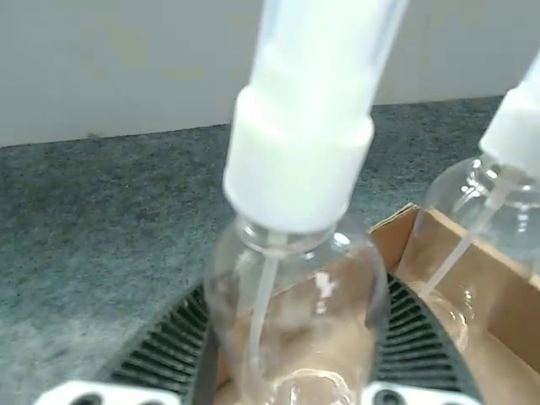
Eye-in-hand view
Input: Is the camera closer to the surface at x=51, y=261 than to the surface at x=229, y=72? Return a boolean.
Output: true
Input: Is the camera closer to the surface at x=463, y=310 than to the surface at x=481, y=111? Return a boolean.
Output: true
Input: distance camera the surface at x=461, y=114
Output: 31.2 cm
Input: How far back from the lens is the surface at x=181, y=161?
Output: 27.2 cm
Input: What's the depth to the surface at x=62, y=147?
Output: 28.3 cm
